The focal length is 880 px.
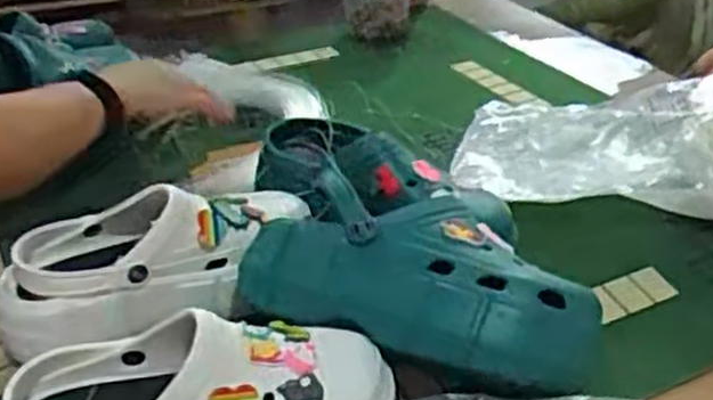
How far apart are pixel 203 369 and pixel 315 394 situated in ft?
0.24

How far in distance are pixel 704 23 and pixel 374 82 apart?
26.49 inches

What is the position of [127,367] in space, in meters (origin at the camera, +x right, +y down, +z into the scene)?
(-0.148, 0.109, 0.577)

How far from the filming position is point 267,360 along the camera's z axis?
556 millimetres

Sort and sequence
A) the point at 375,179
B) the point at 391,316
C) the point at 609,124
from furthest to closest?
the point at 609,124 > the point at 375,179 > the point at 391,316

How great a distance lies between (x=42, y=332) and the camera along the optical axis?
0.64 metres

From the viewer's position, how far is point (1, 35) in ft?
2.94

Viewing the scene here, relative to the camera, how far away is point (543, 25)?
1.31 meters

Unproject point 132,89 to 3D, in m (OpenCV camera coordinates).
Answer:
(-0.220, -0.109, 0.878)

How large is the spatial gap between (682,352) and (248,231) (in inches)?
14.09

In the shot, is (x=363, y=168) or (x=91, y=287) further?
(x=363, y=168)

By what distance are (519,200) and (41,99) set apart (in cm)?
43.3

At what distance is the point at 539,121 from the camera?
983 millimetres

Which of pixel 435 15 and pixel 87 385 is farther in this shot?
pixel 435 15

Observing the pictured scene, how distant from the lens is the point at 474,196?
736mm

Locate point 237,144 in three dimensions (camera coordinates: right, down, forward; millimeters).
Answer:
(-130, -62, 974)

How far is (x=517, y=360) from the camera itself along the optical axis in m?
0.58

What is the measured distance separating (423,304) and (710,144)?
1.197ft

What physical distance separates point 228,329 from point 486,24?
90.9cm

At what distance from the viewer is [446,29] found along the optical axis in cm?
128.0

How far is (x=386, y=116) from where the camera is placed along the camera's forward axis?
1.03m

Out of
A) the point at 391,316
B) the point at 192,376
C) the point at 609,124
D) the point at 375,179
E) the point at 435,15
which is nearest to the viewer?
the point at 192,376

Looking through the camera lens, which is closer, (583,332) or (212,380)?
(212,380)
